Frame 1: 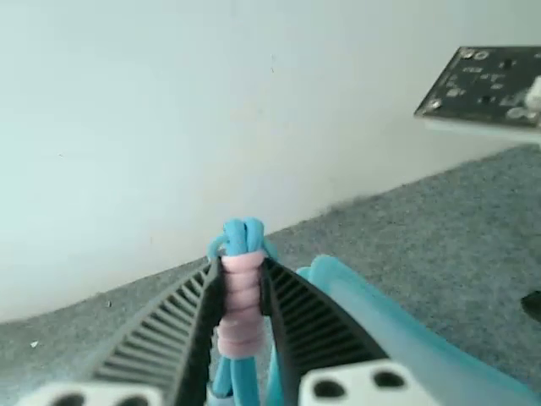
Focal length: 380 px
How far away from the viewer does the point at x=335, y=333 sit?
Approximately 9.0 cm.
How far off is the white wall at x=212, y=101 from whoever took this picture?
Around 37.4 cm.
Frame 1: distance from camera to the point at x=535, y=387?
I'd estimate 24.5 cm.
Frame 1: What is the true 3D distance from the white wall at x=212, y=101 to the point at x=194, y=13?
My estimate is 7.9 cm.
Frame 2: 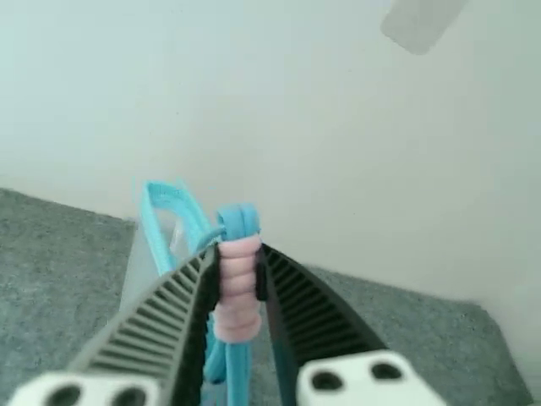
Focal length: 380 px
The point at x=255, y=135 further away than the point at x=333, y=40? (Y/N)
Y.
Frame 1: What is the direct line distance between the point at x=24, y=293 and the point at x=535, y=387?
Best guess: 56.5 cm.
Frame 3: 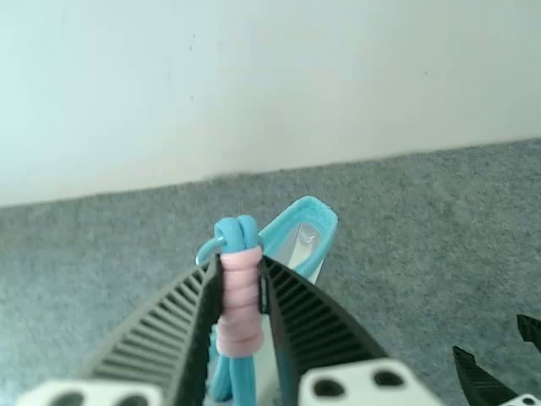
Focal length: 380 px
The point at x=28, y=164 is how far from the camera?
45.7 cm from the camera.
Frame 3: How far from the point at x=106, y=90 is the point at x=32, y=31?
The distance is about 8.0 cm.
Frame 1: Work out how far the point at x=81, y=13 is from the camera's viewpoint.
31.7 cm.
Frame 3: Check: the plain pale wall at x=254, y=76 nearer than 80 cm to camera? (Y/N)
Y.
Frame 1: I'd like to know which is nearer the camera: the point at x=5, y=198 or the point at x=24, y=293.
The point at x=5, y=198 is closer to the camera.
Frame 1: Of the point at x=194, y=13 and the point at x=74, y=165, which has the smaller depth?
the point at x=194, y=13
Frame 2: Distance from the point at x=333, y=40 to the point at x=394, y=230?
Somewhere around 28.6 cm.
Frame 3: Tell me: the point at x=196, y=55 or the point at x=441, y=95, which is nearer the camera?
The point at x=196, y=55 is closest.
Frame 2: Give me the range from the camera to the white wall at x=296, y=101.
I'd estimate 39.0 cm.
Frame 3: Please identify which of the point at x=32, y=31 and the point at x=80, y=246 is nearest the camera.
The point at x=32, y=31.
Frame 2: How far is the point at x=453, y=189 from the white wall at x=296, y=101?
The distance is about 24.2 cm.
